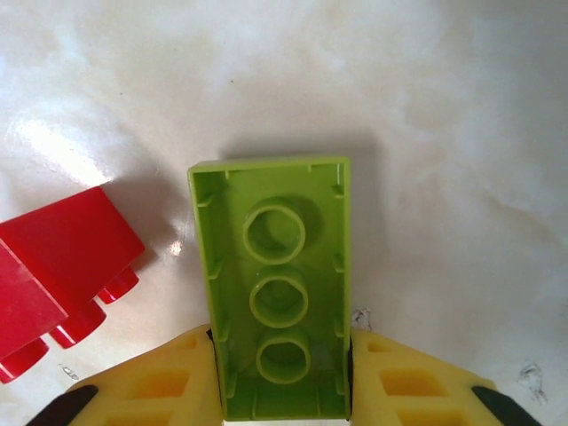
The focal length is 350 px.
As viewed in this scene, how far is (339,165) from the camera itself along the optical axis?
7.2 centimetres

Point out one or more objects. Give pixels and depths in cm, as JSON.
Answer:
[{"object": "red lego", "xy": [67, 244], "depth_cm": 6.7}, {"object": "lime lego", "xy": [280, 293], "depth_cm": 8.3}]

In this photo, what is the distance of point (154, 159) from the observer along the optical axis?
0.082 meters

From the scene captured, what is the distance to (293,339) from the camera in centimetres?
8.1

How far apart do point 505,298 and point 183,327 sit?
0.086m

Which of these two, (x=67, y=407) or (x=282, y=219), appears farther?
(x=282, y=219)

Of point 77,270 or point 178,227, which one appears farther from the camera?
point 178,227

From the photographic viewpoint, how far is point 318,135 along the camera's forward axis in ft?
0.263

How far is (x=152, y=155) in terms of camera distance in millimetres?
82

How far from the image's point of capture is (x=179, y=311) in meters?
0.094

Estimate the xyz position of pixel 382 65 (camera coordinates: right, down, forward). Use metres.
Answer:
(0.021, -0.033, 0.076)

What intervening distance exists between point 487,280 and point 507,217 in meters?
0.017

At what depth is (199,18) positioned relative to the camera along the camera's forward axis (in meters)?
0.074

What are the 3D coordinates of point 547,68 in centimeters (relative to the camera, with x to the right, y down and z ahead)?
(5.7, -3.2, 7.5)

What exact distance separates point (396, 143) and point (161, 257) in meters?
0.064

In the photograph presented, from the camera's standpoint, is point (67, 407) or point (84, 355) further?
point (84, 355)

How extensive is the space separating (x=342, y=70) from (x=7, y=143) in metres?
0.080

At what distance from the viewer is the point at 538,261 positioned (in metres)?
0.088
